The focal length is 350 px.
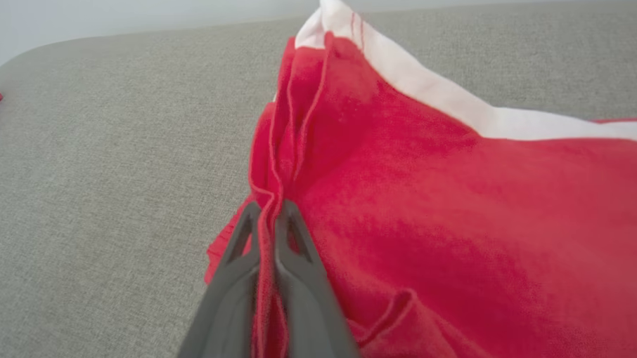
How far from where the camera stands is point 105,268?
6.40 inches

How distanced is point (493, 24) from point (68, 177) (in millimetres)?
286

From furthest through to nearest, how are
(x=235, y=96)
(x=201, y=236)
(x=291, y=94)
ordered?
1. (x=235, y=96)
2. (x=201, y=236)
3. (x=291, y=94)

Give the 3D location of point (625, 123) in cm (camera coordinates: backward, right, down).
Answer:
(-14.9, 12.5, -2.2)

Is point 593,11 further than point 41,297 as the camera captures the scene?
Yes

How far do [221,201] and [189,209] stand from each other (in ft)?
0.061

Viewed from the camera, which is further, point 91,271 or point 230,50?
point 230,50

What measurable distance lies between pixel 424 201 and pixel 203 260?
101mm

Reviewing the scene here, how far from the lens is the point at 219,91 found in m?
0.229

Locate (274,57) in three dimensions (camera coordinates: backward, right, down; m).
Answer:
(-0.241, -0.032, -0.086)

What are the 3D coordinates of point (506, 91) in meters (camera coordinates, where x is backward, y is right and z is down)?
(-0.176, 0.090, -0.042)

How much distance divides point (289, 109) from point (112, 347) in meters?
0.132

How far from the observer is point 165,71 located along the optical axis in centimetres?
26.7

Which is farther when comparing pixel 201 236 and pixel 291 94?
pixel 201 236

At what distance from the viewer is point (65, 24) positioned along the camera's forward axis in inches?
22.22

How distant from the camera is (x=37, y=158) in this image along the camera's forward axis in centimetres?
23.7

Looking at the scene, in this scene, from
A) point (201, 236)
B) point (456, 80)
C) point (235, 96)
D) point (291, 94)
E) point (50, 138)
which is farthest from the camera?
point (50, 138)

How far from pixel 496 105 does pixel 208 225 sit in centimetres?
15.0

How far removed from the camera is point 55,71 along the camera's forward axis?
0.337 meters

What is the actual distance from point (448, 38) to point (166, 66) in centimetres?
20.9

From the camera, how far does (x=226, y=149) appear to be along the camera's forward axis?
19.2 cm

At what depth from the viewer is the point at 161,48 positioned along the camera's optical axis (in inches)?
11.77

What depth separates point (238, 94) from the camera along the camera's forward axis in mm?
221
